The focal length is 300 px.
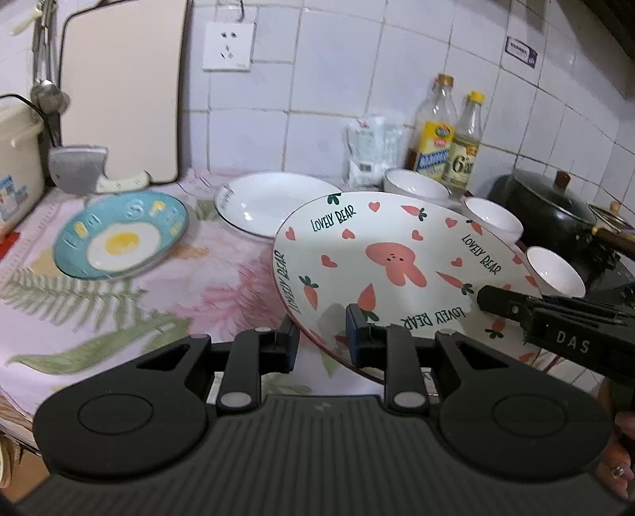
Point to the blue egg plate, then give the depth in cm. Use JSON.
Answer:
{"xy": [119, 234], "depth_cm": 34.7}

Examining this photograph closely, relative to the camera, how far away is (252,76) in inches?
18.04

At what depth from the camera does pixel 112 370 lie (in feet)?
0.200

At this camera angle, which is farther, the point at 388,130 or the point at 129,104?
the point at 388,130

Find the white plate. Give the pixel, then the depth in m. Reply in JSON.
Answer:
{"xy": [270, 203], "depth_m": 0.457}

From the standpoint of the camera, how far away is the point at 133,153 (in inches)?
17.31

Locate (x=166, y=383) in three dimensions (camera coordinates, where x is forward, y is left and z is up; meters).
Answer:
(0.062, 0.039, -0.034)

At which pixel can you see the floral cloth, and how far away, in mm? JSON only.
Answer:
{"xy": [191, 286], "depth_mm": 305}

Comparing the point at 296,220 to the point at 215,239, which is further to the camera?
the point at 215,239

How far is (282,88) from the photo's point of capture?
483 millimetres

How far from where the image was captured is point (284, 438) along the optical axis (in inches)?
1.95

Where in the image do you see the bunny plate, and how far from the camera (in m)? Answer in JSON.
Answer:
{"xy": [397, 262], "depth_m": 0.229}

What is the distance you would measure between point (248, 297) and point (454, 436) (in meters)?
0.281

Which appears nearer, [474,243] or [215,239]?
[474,243]

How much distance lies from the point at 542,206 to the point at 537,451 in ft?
1.989

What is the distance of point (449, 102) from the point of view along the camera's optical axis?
19.71 inches

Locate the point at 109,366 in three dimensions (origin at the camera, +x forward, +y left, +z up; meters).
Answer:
(0.205, 0.193, -0.108)

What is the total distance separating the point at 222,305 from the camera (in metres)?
0.292

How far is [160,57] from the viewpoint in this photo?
1.217ft

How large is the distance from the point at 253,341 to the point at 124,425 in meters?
0.053

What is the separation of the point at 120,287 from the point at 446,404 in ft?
1.121
